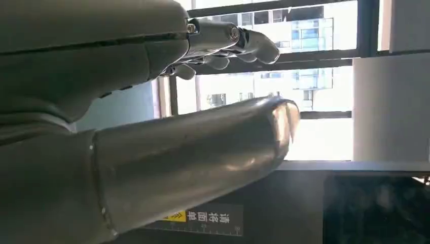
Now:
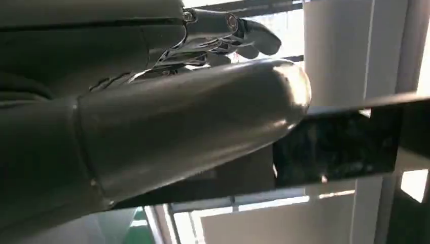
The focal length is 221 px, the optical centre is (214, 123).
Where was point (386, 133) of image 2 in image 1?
out of view
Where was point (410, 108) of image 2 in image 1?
out of view
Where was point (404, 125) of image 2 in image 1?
out of view
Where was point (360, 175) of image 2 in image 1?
out of view
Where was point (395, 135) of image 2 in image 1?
out of view
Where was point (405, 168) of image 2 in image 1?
out of view
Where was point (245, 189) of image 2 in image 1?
out of view
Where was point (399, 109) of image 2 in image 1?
out of view
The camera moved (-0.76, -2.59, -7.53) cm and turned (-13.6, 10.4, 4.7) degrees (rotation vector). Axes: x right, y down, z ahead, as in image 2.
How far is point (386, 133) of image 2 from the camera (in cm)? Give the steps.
In image 1: out of view, so can't triangulate
Depth ≈ 38.5 cm
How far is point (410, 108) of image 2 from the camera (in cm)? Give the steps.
In image 1: out of view, so can't triangulate
Depth ≈ 37.5 cm
